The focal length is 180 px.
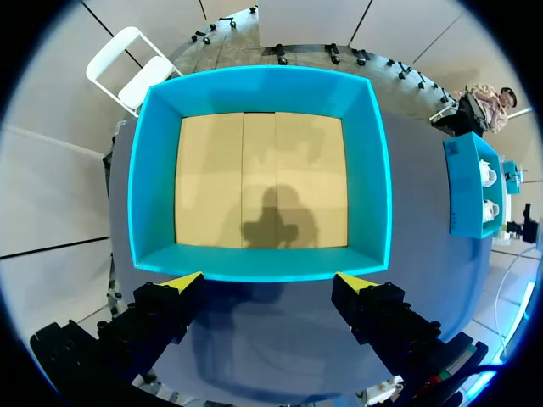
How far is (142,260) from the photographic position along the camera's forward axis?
0.699 feet

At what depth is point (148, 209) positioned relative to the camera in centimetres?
24.4

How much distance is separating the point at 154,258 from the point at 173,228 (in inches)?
4.29

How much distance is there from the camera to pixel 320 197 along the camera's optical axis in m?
0.34

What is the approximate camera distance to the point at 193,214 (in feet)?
1.10

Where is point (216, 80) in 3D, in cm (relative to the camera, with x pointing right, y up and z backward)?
(-8.4, 20.0, -22.0)

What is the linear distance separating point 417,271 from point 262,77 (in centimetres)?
57.8

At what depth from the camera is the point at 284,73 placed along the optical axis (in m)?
0.21

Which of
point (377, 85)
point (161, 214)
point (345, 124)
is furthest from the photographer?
point (377, 85)

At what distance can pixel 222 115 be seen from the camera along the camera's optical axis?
336 millimetres

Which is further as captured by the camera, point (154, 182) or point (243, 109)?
point (243, 109)

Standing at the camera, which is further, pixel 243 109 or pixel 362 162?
pixel 243 109

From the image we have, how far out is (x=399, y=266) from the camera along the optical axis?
0.35m

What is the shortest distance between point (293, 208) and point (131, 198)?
27.9cm

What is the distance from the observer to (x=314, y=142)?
339 mm

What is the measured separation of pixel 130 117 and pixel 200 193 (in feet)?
4.69

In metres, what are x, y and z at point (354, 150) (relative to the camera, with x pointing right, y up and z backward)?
(0.157, 0.107, -0.298)

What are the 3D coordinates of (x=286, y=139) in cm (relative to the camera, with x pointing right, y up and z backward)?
(3.2, 13.6, -33.8)

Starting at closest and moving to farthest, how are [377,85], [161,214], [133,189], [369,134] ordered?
[133,189] < [369,134] < [161,214] < [377,85]

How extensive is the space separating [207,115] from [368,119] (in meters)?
0.32

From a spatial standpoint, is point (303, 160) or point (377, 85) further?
point (377, 85)

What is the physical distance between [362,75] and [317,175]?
5.179ft

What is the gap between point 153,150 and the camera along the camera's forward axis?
0.25 metres
